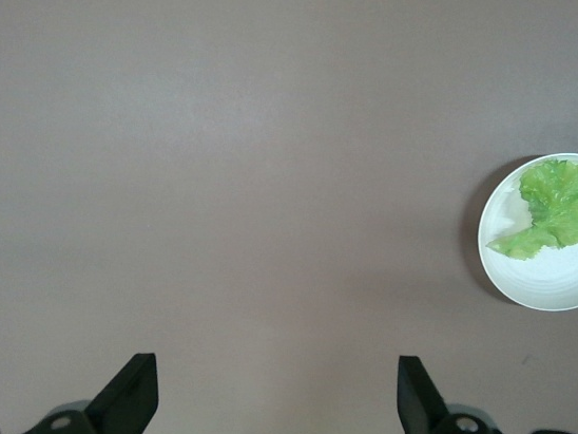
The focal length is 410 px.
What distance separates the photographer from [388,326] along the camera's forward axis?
623 mm

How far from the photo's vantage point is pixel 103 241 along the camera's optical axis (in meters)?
0.645

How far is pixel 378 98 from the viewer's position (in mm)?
581

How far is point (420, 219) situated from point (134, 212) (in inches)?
17.03

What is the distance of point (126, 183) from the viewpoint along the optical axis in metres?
0.630

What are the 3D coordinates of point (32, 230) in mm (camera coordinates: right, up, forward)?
(-404, -22, 653)

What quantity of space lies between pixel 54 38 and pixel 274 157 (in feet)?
1.203

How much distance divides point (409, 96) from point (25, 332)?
71.0 cm

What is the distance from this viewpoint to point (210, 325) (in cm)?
64.9

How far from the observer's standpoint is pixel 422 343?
24.50 inches

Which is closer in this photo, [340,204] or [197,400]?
[340,204]

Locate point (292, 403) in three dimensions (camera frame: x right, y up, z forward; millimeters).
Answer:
(6, -302, 654)

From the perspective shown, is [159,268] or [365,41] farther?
[159,268]

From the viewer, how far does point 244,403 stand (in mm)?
662

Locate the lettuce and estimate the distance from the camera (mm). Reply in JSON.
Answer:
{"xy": [557, 208], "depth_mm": 557}

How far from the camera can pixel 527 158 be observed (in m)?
0.573

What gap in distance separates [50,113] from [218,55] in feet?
0.891
